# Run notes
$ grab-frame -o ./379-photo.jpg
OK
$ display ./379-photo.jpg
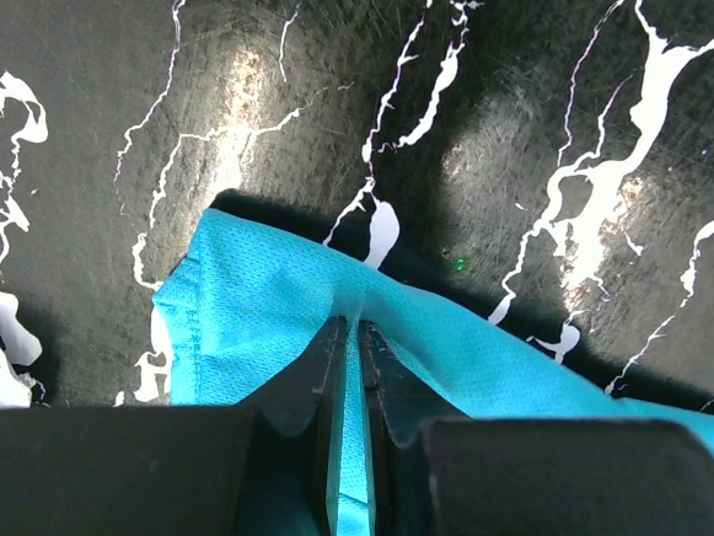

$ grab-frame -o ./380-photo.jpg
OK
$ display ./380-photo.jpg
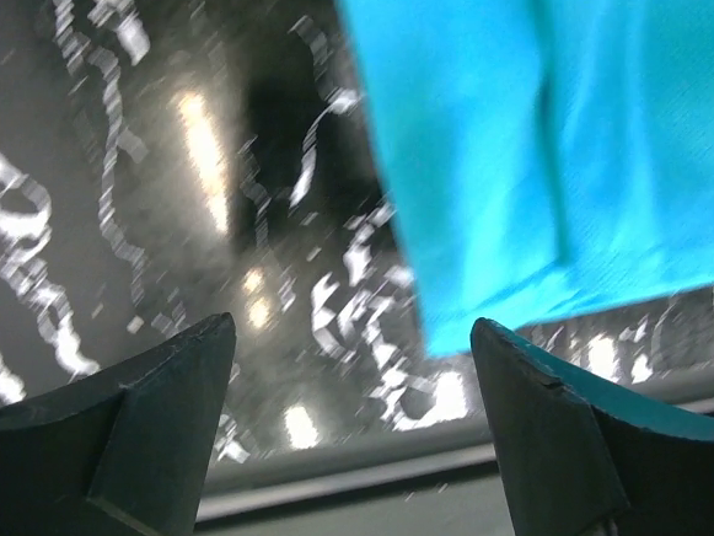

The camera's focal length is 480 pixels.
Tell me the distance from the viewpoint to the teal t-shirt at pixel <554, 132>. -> Depth: 0.155 m.
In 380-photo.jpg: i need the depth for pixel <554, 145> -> Looks like 0.157 m.
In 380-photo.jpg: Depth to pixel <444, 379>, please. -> Around 0.214 m.
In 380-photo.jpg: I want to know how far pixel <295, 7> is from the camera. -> 0.151 m from the camera.
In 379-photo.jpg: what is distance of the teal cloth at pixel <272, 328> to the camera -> Depth: 0.143 m.
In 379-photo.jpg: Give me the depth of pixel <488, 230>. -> 0.135 m or so.
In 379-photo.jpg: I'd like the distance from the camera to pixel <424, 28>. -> Close to 0.112 m.
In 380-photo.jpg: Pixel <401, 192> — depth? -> Approximately 0.170 m.
